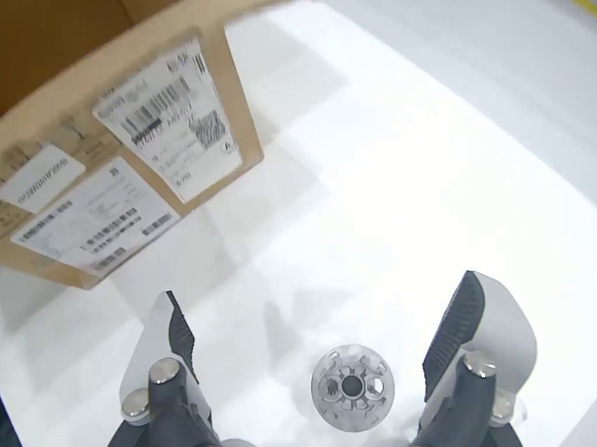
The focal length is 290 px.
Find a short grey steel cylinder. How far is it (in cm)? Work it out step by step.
Location: (353, 382)
Endpoints: (311, 388), (394, 388)
Span in pixels = 394 - 311 = 83 px
True span ≈ 5.6 cm
Distance from the camera = focal length · true span / span in pixels = 290 · 5.6 / 83 = 19.6 cm
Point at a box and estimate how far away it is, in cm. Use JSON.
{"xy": [105, 114], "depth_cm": 17.4}
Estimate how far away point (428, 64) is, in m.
1.200
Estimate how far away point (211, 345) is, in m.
0.260
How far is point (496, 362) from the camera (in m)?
0.078
